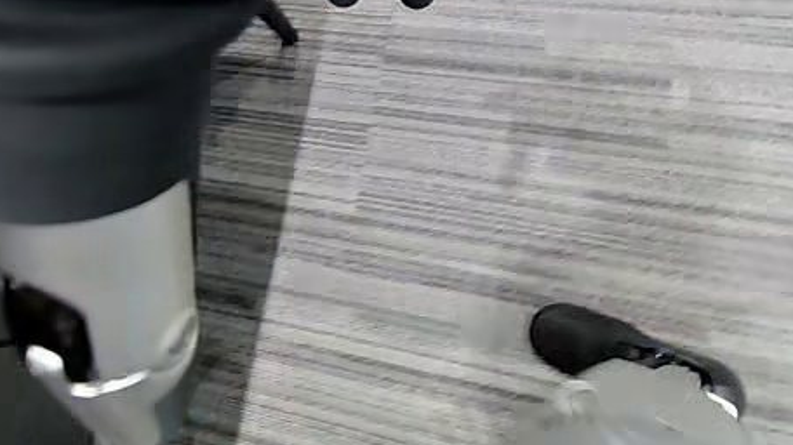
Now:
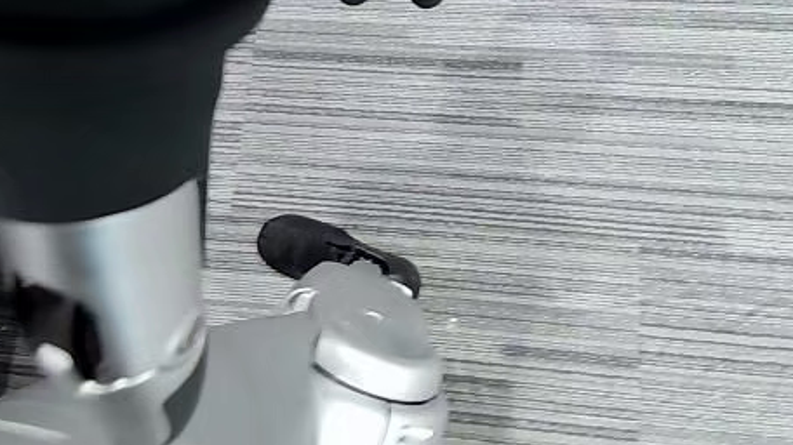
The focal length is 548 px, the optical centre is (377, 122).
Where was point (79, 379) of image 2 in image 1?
on the gripper
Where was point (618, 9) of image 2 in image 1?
[784, 28]
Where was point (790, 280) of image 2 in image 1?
out of view
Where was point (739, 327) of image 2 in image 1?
out of view
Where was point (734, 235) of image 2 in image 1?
out of view
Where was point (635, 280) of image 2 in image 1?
out of view
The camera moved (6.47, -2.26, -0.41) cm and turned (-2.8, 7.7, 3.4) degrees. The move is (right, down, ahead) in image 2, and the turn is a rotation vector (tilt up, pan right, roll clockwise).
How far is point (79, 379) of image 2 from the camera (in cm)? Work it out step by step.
Match in image 1: it moves with the camera, so can't triangulate
Estimated depth: about 9.0 cm
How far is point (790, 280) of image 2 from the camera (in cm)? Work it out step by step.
Match in image 1: out of view, so can't triangulate
Estimated depth: about 56.1 cm
